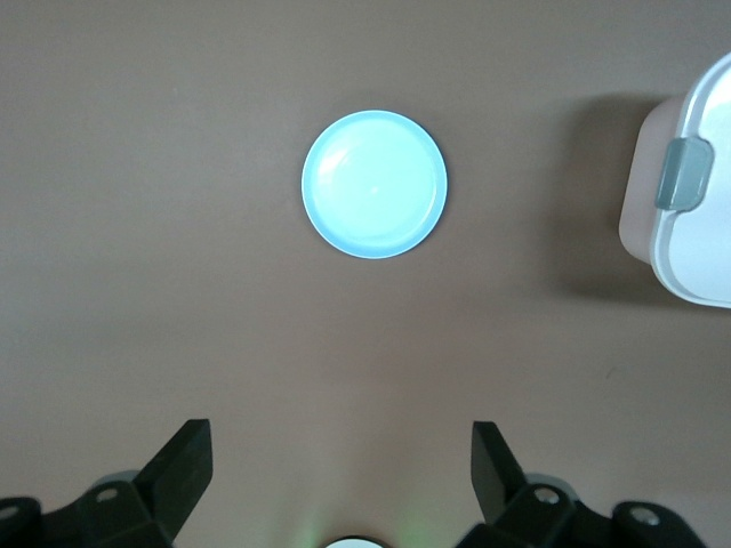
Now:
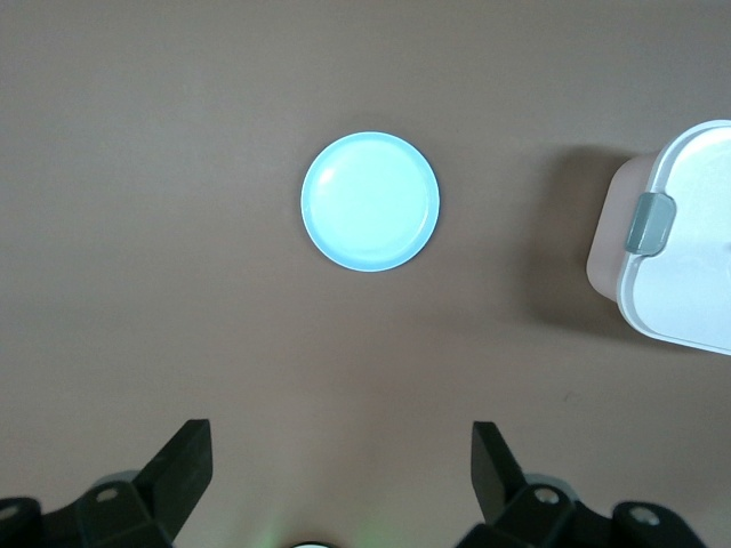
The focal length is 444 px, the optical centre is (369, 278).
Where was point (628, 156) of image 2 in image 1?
[659, 100]
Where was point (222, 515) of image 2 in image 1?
[262, 512]
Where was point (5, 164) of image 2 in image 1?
[21, 189]
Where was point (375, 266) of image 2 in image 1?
[386, 252]
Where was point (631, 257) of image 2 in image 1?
[663, 214]
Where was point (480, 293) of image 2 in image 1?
[502, 270]
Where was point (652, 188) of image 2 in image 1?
[683, 133]
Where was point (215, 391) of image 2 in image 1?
[241, 391]
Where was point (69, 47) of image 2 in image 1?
[62, 65]
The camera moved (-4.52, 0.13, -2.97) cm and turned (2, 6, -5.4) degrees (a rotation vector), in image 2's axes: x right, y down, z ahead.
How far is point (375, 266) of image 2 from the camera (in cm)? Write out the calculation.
In image 1: (386, 252)
Lens distortion: small
Without the rotation = (386, 252) rotated by (-2, -6, 5.4) degrees = (341, 267)
Parallax in x = 341 - 375 = -34 px
Pixels from centre = 341 - 369 = -28 px
Depth = (focal length * move right - pixels from centre * move ahead) / parallax = (444 * (-4.52) - (-28) * (-2.97)) / (-34) = (-2006.88 - 83.16) / (-34) = -2090.04 / (-34) = 61.5 cm
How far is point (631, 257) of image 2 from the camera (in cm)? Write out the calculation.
In image 1: (663, 214)
Lens distortion: small
Without the rotation = (663, 214) rotated by (-2, -6, 5.4) degrees = (603, 257)
Parallax in x = 603 - 631 = -28 px
Pixels from centre = 603 - 369 = 234 px
Depth = (focal length * move right - pixels from centre * move ahead) / parallax = (444 * (-4.52) - 234 * (-2.97)) / (-28) = (-2006.88 - (-694.98)) / (-28) = -1311.9 / (-28) = 46.9 cm
